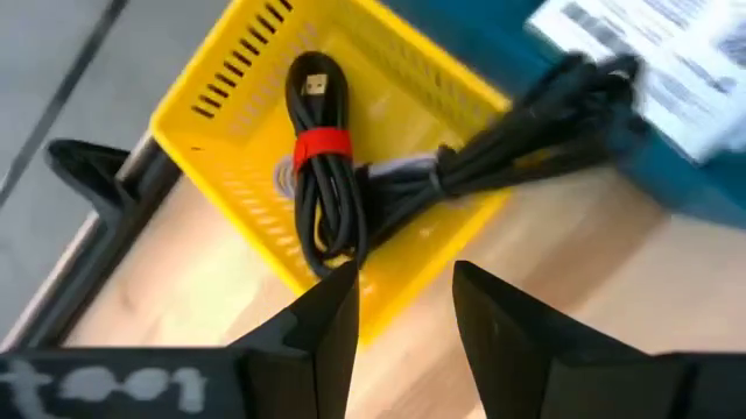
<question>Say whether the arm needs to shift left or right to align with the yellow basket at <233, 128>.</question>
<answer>left</answer>
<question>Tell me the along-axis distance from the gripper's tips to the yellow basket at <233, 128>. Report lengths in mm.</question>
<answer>114</answer>
